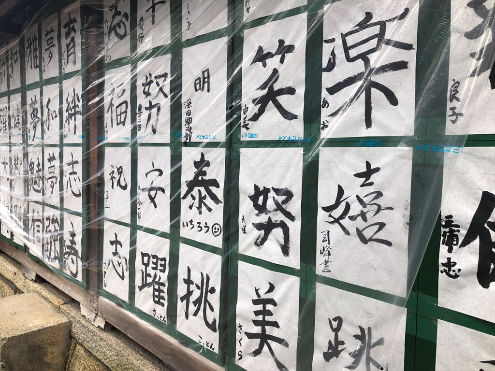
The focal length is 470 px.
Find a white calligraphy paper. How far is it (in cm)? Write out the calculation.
Position in the image: (365, 217)
Edges: (362, 149), (367, 287)
Apparent size = √((367 - 362)² + (287 - 149)²) = 138 px
True size ≈ 33.0 cm
Distance = focal length · true size / apparent size = 470 · 33.0 / 138 = 112.4 cm
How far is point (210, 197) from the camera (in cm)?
150.6
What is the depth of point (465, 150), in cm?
99.6
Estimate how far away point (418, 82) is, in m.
1.05
